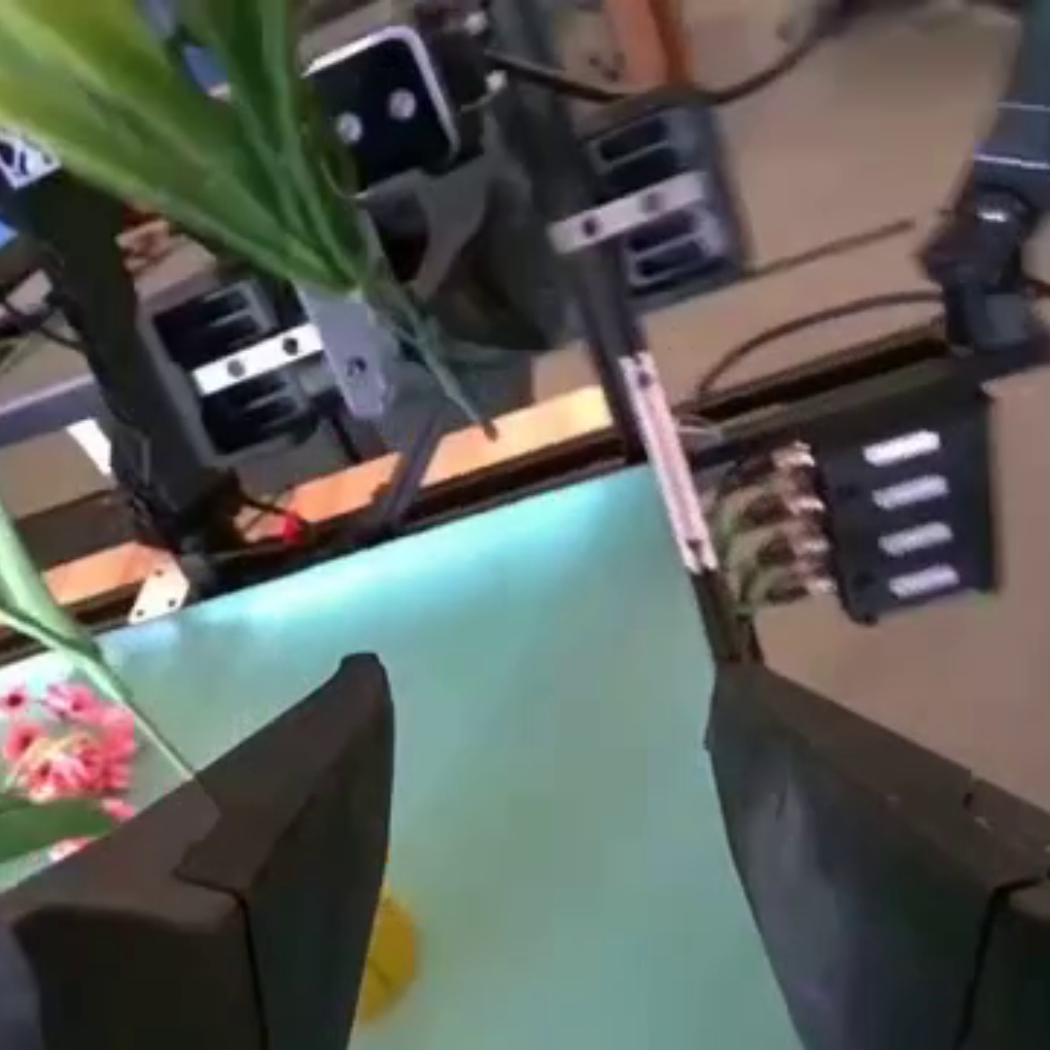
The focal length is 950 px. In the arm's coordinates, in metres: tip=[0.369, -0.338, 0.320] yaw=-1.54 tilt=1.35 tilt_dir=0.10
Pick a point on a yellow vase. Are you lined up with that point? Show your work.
Yellow vase: pixel (392, 993)
Going straight down, the gripper lands: below the image
Gap right in the image ≈ -0.149 m
Gap up in the image ≈ 0.172 m
Image right, in the arm's axes = (cos(yaw), sin(yaw)) = (cos(-1.54), sin(-1.54)) = (0.031, -1.000)
Image up, in the arm's axes = (-sin(yaw), cos(yaw)) = (1.000, 0.031)
Move = gap right * image right + gap up * image up = -0.149 * (0.031, -1.000) + 0.172 * (1.000, 0.031) = (0.167, 0.154) m
Goal = tip + move = (0.369, -0.338) + (0.167, 0.154) = (0.536, -0.184) m
Length of the move = sqrt(0.167^2 + 0.154^2) = 0.227 m
Lined up (within 0.02 m)? 0.227 >= 0.02, so no
